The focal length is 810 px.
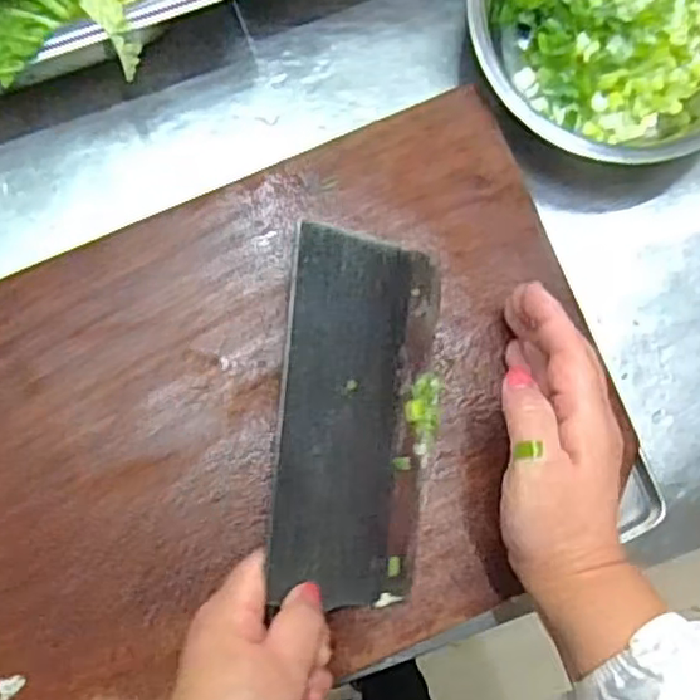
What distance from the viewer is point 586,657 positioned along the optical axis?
0.352 m

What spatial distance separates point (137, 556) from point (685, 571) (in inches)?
44.28

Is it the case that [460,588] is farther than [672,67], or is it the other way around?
[672,67]

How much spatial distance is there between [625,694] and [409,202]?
0.280 meters

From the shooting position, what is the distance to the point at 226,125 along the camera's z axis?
503mm

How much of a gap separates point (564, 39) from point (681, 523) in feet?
0.960

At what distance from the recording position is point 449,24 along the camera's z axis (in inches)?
20.38

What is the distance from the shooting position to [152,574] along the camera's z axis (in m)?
0.429

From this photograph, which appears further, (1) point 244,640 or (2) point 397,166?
(2) point 397,166

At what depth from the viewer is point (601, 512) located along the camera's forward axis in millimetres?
364

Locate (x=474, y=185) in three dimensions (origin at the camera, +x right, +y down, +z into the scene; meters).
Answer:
(0.069, -0.090, 0.477)

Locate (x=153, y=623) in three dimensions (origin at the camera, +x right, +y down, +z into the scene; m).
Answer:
(-0.107, 0.149, 0.423)

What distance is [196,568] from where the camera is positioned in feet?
1.416

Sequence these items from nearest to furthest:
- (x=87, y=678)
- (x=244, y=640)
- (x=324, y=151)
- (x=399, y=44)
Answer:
(x=244, y=640)
(x=87, y=678)
(x=324, y=151)
(x=399, y=44)

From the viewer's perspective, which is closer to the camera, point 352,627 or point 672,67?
point 352,627

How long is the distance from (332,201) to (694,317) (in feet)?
0.750

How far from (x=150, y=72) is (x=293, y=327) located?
0.677 feet

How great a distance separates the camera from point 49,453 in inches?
17.13

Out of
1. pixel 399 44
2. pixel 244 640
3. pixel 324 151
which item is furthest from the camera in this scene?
pixel 399 44

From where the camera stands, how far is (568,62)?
507 mm

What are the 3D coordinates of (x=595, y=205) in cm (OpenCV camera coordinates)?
(14.9, -8.5, 51.8)

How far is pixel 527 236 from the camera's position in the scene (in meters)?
0.472

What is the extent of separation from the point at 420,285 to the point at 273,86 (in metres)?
0.157
